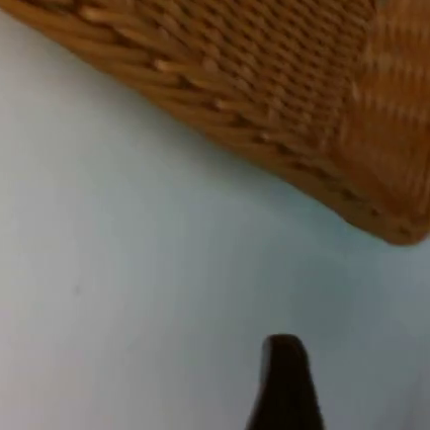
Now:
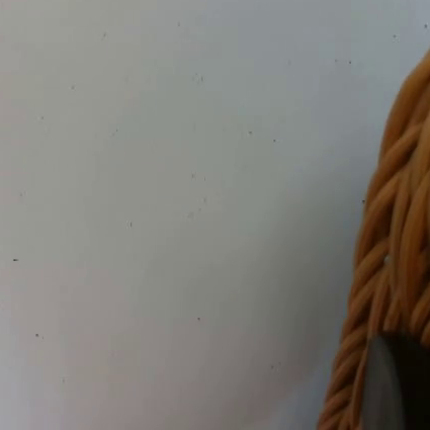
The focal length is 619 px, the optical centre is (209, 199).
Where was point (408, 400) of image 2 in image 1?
on the gripper
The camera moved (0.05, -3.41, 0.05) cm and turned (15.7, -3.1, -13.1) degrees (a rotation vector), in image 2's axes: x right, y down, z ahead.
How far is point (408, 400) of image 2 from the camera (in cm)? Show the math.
In image 1: it moves with the camera, so can't triangulate
Estimated depth ≈ 9.2 cm
